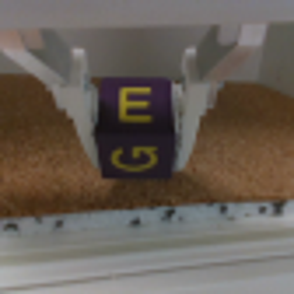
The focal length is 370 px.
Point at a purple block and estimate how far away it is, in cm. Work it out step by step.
Pixel: (134, 131)
Opposite edges: (99, 127), (173, 127)
Apparent size = 173 - 99 = 74 px
True size ≈ 3.3 cm
Depth = focal length * true size / apparent size = 370 * 3.3 / 74 = 16.5 cm
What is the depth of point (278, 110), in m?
0.365
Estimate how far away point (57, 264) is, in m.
0.155
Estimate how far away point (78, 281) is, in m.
0.147
